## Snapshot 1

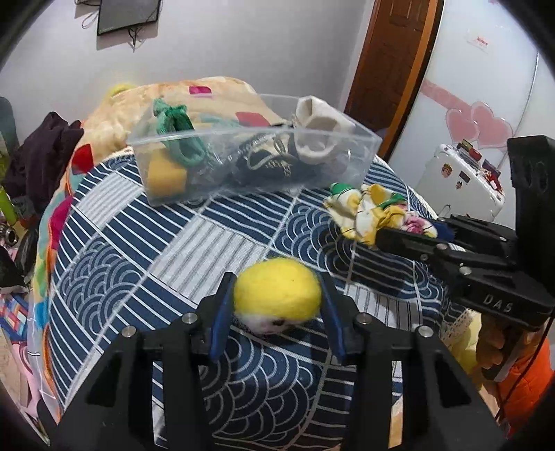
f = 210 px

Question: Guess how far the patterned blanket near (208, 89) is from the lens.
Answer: 63.7 cm

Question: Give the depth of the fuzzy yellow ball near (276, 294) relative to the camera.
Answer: 9.9 cm

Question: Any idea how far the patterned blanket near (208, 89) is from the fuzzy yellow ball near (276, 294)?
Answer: 79.5 cm

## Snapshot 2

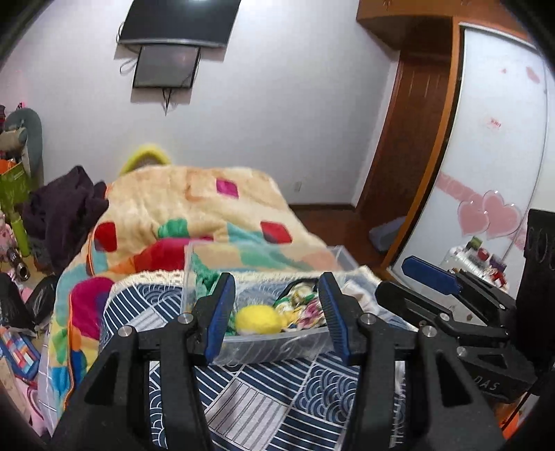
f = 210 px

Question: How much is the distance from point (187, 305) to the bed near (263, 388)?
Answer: 13.0 cm

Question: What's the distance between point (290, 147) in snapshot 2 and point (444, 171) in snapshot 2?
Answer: 121.5 cm

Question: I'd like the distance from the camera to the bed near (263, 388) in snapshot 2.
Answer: 19.2 cm

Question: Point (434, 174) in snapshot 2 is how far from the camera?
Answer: 102.7 cm

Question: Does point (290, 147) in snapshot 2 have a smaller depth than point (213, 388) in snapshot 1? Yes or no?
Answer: No

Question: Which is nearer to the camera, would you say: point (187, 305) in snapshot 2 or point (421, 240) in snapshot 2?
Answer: Point (187, 305) in snapshot 2

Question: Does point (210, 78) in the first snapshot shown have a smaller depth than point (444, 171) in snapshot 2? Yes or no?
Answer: Yes

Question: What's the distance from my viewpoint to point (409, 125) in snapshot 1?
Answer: 104.7 cm

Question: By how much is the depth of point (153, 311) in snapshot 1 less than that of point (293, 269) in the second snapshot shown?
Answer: 27.2 cm

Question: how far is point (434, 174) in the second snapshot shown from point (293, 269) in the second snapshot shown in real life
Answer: 119.4 cm

